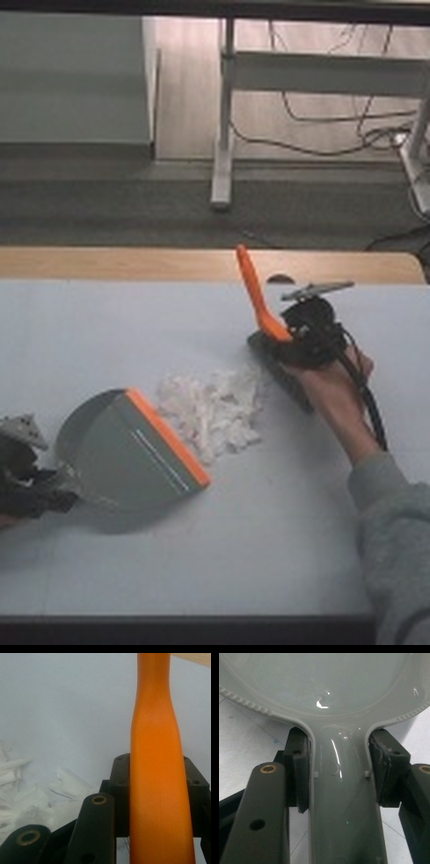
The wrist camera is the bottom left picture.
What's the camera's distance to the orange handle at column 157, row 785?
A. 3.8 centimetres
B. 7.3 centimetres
B
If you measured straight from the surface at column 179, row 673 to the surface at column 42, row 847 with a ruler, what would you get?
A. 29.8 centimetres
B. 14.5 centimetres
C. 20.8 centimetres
C
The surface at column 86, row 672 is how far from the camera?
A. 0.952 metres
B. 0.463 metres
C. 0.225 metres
C
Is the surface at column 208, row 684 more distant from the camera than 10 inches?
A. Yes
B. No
B
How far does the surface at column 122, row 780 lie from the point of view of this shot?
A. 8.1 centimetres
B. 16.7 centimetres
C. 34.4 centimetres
A
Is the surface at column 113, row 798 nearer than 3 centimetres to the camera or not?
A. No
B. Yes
A
